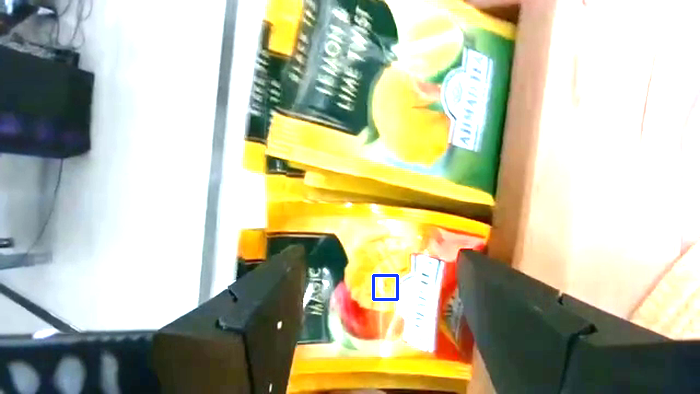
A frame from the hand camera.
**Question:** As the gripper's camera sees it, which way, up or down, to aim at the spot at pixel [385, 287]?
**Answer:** Down.

